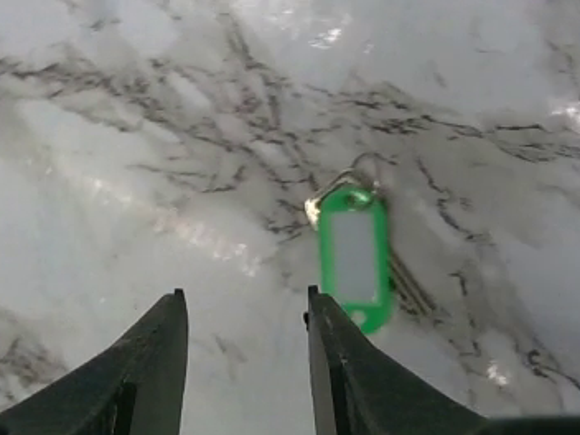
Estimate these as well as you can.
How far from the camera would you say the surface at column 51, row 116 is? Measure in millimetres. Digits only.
240
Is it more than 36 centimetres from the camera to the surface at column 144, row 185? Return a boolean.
False
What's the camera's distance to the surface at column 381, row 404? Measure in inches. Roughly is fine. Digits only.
3
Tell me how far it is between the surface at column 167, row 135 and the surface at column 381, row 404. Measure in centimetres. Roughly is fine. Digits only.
16
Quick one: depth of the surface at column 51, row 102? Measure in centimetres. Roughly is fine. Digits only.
24
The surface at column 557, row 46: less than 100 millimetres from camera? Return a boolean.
False
